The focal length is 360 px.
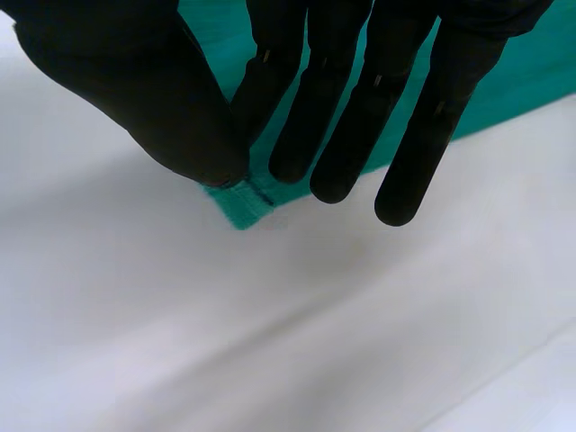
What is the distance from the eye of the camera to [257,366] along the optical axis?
204mm

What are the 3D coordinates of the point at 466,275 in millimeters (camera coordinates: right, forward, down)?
(124, 241, 43)

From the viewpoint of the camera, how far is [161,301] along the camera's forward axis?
191 millimetres

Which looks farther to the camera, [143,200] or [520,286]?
[520,286]

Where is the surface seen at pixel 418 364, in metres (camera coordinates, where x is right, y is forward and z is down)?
(0.088, 0.230, 0.099)

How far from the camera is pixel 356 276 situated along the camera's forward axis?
22.0 cm

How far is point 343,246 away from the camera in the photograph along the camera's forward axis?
0.713ft

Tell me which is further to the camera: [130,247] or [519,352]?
[519,352]

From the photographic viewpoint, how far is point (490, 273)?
24.5 centimetres

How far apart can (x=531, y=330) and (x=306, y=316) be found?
170 mm

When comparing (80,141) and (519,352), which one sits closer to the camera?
(80,141)

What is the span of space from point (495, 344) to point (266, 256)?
174mm

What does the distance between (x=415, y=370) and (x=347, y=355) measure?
5.0 centimetres

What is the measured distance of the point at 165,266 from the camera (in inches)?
7.54

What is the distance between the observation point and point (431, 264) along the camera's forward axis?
23.5 centimetres

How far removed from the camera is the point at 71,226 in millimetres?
181

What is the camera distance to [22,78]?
17.7 centimetres

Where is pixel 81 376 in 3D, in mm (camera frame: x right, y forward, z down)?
(-105, 181, 85)

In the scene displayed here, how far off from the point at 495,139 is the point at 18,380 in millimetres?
322

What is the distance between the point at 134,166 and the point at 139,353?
0.100m

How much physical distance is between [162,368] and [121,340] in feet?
0.086
